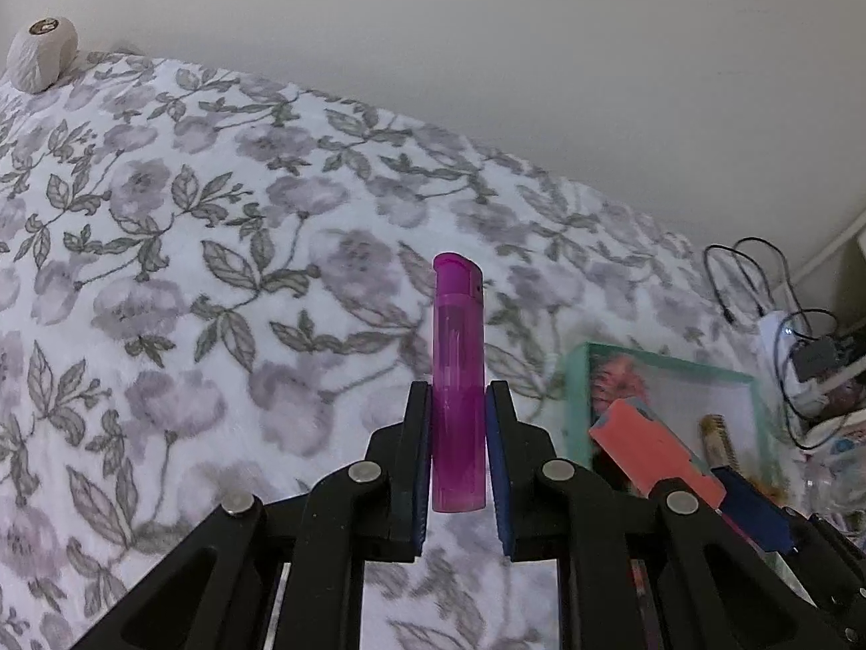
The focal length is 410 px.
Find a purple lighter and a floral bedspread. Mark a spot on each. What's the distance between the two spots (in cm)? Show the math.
Purple lighter: at (456, 385), depth: about 12.1 cm
Floral bedspread: at (156, 265), depth: about 24.4 cm
Gap in the image plane: about 22.5 cm
Depth gap = 24.4 - 12.1 = 12.3 cm
Distance = sqrt(gap in the image plane^2 + depth gap^2) = sqrt(22.5^2 + 12.3^2) = 25.6 cm
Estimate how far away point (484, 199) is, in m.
0.38
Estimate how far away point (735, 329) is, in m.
0.41
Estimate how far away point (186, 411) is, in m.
0.20
